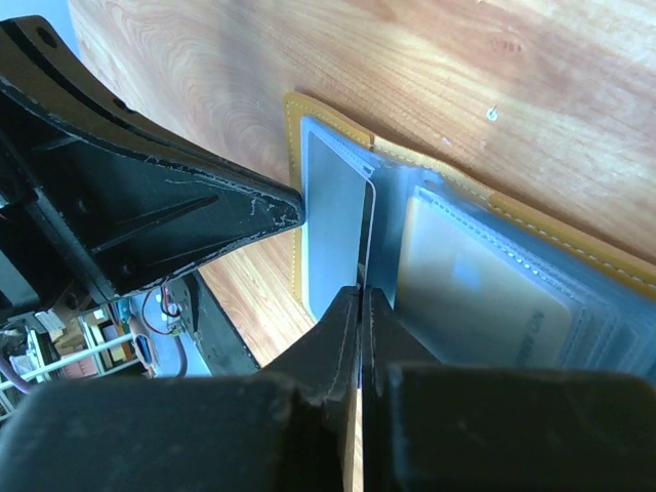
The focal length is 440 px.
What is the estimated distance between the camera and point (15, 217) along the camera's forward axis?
0.514 feet

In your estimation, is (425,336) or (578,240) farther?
(425,336)

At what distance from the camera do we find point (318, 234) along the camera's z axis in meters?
0.177

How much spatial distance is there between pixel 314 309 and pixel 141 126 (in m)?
0.101

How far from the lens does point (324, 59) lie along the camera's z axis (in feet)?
0.504

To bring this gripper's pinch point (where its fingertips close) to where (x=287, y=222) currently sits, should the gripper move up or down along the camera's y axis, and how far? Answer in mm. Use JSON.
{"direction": "up", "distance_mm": 27}

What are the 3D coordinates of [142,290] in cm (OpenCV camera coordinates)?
(-7.3, 1.8, 17.9)

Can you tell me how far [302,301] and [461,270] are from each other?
11.9 cm

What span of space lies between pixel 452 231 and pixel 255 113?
0.132 metres

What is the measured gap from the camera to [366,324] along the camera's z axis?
0.107 metres

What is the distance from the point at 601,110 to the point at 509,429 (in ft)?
0.257

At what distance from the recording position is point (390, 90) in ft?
0.430

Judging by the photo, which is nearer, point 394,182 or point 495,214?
point 495,214

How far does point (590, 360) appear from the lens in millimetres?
88

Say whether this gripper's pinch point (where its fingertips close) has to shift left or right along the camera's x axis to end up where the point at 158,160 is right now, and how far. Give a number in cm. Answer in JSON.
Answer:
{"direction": "left", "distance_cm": 6.5}

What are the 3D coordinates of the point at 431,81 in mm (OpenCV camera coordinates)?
(28, -45, 117)

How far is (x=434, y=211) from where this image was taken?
0.376 ft

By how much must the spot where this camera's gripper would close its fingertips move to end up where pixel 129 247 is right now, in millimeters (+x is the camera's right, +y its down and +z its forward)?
(-84, -17, 31)

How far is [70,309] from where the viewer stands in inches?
6.64

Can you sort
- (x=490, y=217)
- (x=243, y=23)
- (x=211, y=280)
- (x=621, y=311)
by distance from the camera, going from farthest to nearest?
(x=211, y=280), (x=243, y=23), (x=490, y=217), (x=621, y=311)

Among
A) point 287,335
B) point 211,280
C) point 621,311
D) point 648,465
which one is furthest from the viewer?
point 211,280

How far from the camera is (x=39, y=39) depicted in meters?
0.159

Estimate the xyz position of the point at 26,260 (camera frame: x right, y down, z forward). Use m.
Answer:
(-0.103, 0.005, 0.157)

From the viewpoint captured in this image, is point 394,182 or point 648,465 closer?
point 648,465

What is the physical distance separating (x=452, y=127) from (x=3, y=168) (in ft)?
0.452

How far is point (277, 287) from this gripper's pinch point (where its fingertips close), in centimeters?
11.0

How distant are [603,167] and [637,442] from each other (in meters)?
0.073
